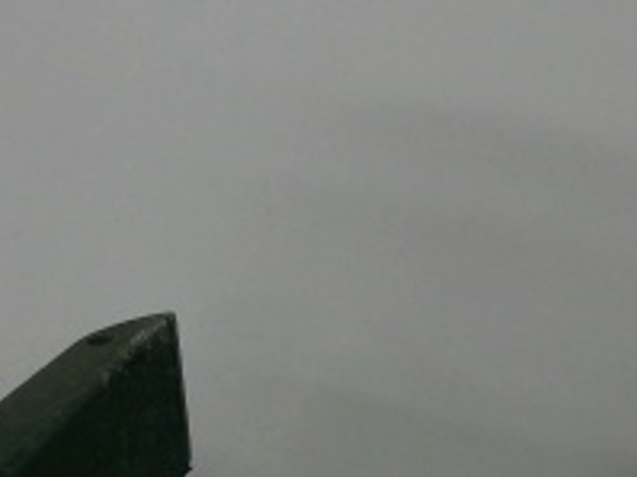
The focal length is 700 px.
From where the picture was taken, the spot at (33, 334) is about fourteen centimetres away.
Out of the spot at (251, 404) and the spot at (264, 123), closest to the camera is the spot at (251, 404).
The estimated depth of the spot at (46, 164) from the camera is sixteen centimetres.
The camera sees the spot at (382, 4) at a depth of nineteen centimetres.
